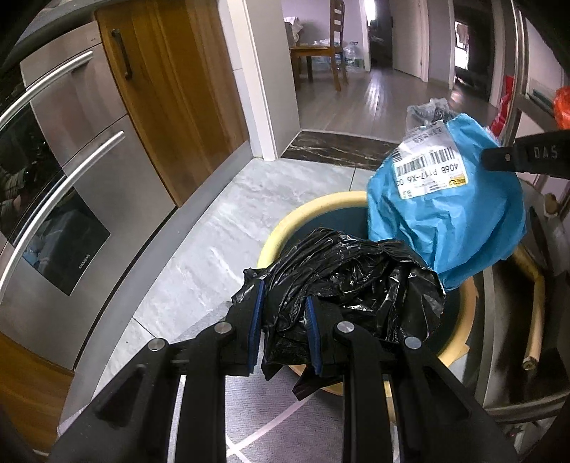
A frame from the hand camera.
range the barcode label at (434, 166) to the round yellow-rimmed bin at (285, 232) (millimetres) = 181
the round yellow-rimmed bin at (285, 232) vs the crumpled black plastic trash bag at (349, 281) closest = crumpled black plastic trash bag
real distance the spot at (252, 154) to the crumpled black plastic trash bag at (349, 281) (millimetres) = 873
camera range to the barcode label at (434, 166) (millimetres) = 160
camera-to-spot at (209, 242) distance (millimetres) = 632
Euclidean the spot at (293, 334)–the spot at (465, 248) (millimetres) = 161
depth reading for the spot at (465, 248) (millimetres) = 141
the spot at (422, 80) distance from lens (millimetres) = 2006
